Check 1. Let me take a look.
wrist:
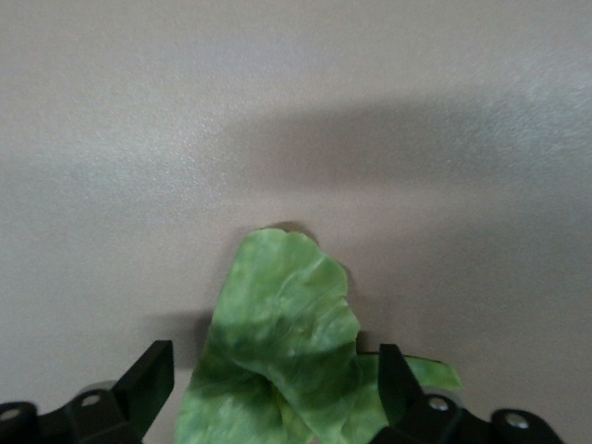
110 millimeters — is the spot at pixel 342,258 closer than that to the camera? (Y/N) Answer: N.
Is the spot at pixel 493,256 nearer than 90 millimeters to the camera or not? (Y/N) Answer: N.
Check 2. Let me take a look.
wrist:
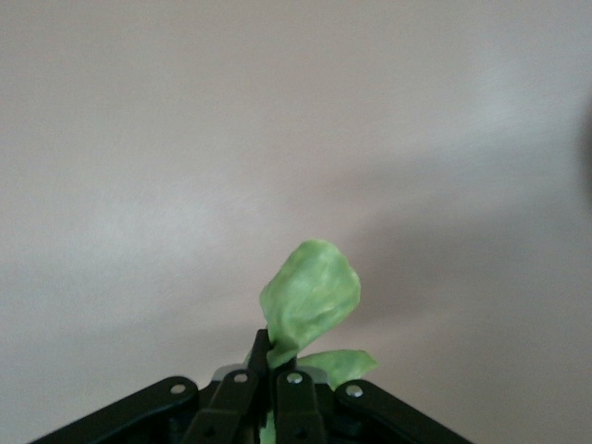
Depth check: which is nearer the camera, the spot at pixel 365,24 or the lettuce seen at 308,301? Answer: lettuce seen at 308,301
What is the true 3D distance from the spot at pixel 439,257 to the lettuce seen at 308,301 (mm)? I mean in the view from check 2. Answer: 170
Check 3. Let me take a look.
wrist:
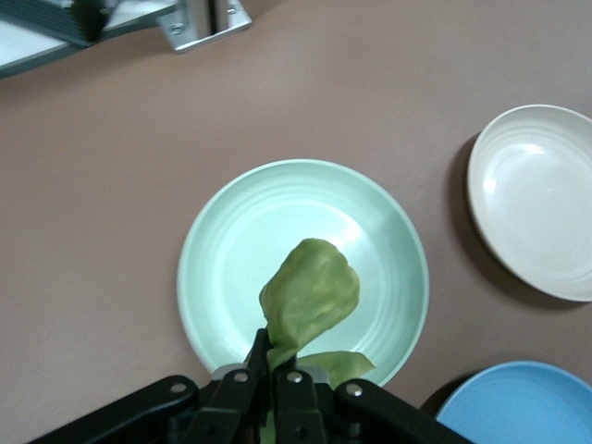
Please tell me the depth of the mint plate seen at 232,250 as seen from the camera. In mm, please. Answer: 294
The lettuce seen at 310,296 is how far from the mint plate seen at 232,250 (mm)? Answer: 157
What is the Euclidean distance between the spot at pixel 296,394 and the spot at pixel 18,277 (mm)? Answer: 270
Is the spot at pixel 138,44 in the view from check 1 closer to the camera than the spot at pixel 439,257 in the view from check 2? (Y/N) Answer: Y.
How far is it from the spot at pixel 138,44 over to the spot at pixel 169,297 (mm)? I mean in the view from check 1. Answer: 103
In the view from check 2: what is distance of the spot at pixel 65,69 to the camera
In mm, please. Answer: 271
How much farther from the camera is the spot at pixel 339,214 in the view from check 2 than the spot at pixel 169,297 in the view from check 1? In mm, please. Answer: 120
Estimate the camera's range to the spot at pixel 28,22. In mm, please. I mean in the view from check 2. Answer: 269
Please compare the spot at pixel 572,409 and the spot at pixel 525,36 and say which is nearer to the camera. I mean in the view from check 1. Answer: spot at pixel 525,36
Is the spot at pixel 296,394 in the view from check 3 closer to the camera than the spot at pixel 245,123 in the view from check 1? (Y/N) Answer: Y.
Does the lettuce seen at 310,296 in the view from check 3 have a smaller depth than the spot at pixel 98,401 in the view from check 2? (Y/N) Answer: Y.
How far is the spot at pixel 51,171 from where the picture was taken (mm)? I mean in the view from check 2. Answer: 277
